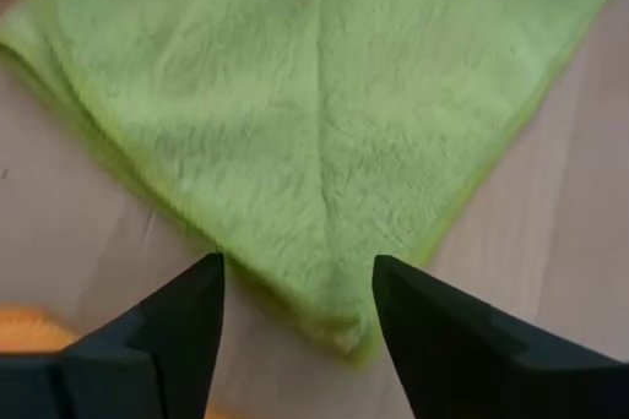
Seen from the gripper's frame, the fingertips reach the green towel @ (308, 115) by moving 1 centimetre to the right, 4 centimetres up and 4 centimetres forward.
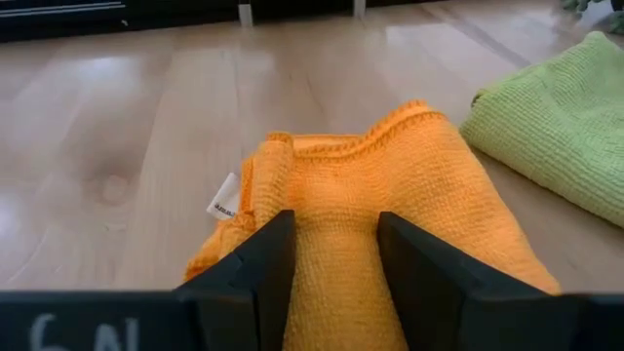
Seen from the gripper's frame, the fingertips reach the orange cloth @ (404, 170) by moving 2 centimetres to the right, 2 centimetres up and 1 centimetre forward.
